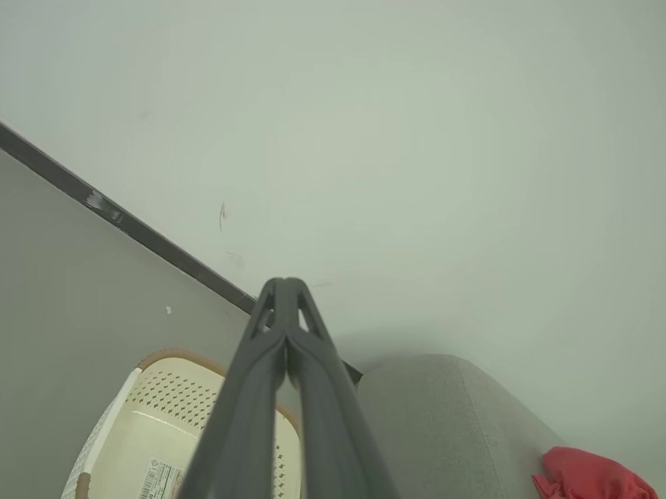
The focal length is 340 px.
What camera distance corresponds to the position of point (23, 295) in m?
0.42

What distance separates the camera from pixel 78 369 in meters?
0.43

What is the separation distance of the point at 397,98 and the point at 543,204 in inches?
13.55

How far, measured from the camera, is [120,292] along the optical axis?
1.803ft

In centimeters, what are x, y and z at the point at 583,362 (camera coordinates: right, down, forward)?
(65.0, 29.6, 95.7)

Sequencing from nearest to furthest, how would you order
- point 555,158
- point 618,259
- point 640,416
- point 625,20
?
point 625,20
point 555,158
point 618,259
point 640,416

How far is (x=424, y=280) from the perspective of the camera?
29.84 inches

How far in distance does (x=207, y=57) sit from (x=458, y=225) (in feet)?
1.70

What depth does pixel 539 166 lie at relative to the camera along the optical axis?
0.60 meters

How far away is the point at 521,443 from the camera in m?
0.62

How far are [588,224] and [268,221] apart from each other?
1.976ft

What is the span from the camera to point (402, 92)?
51.2 cm

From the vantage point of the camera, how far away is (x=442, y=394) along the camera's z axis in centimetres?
62.6

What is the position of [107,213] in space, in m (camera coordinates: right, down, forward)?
(-0.433, -0.068, 0.602)

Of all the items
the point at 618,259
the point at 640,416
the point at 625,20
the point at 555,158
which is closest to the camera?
the point at 625,20

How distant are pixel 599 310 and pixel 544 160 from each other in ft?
1.46

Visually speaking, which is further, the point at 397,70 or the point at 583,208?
the point at 583,208

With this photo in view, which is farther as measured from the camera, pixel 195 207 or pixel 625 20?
pixel 195 207

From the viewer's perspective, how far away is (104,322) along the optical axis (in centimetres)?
49.8

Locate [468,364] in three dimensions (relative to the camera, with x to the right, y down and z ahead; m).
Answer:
(0.262, 0.226, 0.702)

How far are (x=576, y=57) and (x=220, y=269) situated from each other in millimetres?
695

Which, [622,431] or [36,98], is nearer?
[36,98]

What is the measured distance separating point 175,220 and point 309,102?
13.53 inches
